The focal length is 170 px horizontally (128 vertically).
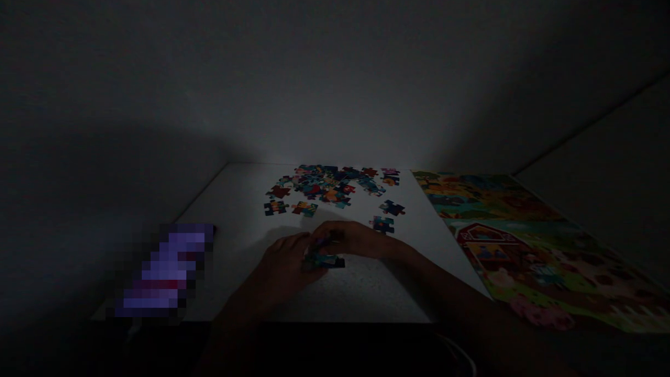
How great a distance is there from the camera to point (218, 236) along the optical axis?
1.038ft

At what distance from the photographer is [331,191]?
1.442ft

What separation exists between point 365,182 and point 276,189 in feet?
0.793

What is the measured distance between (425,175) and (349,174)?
9.32 inches

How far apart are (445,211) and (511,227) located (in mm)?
141

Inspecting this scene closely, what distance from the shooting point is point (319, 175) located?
49.1 centimetres

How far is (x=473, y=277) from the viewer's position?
0.297 m

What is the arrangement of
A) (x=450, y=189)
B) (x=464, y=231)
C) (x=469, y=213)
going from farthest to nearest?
(x=450, y=189), (x=469, y=213), (x=464, y=231)

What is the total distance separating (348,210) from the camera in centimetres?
39.4

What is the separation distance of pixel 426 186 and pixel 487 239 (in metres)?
0.205

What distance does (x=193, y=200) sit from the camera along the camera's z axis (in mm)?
390

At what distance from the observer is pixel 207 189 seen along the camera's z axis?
1.390 feet

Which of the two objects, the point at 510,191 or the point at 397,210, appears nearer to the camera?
the point at 397,210

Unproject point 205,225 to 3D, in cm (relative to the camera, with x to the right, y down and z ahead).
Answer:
(-25.6, 9.7, 32.8)

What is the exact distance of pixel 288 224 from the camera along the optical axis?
35.4cm

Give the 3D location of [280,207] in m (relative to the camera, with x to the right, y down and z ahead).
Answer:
(-0.125, 0.057, 0.388)

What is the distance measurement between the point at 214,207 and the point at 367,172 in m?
0.417

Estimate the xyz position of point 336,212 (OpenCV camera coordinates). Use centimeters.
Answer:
(0.4, 7.3, 38.7)

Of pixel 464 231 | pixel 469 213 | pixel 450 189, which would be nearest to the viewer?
pixel 464 231

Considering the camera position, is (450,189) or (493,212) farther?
(450,189)

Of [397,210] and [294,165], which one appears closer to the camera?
[397,210]

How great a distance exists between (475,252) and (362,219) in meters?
0.228

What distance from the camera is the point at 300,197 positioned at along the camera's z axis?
0.417 metres
